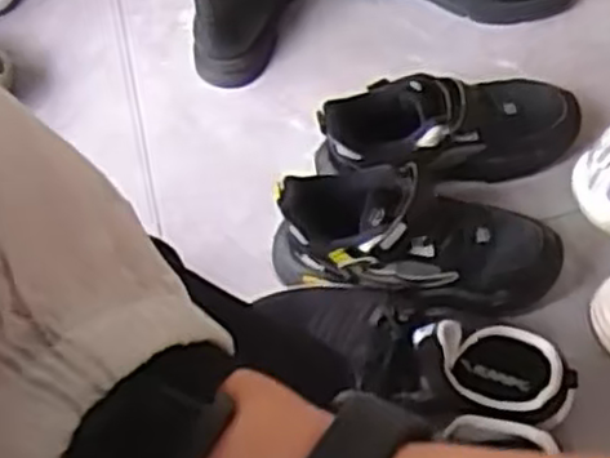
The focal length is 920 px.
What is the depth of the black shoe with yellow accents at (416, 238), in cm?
84.5
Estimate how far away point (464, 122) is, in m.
0.85
